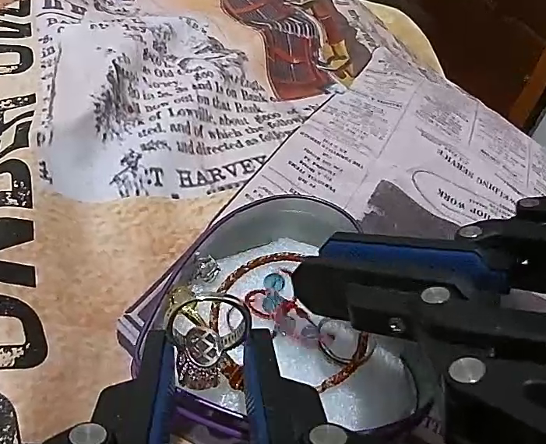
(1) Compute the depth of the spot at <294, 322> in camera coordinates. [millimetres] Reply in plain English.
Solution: In camera coordinates, the spot at <294, 322> has a depth of 165 mm.
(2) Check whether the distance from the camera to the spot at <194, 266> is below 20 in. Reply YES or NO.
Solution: YES
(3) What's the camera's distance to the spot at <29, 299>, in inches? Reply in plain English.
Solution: From the viewpoint of this photo, the spot at <29, 299> is 5.8 in away.
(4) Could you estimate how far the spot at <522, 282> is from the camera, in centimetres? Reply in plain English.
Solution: The range from the camera to the spot at <522, 282> is 12.8 cm.
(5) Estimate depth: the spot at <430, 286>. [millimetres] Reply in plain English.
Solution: From the lens, the spot at <430, 286> is about 114 mm away.
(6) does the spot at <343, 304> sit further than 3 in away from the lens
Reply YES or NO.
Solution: YES
